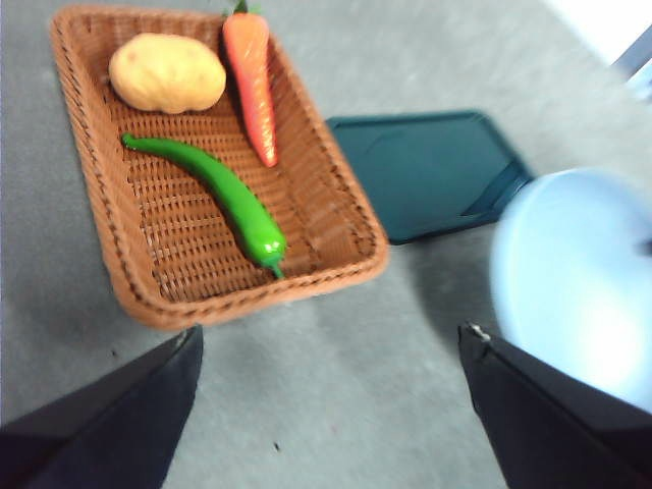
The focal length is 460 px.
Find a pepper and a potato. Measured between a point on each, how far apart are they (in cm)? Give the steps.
Pepper: pixel (219, 189), depth ≈ 36.0 cm
Potato: pixel (165, 71), depth ≈ 36.8 cm
Difference across the image ≈ 10.4 cm
Depth difference = 36.8 − 36.0 = 0.8 cm
Total distance = √(difference across the image² + depth difference²) = √(10.4² + 0.8²) = 10.4 cm
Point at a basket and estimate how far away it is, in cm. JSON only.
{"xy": [113, 234], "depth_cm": 28.4}
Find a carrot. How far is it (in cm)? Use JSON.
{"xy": [253, 86], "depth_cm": 41.0}
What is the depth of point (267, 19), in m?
0.562
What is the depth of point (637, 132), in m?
0.760
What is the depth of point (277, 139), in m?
0.424
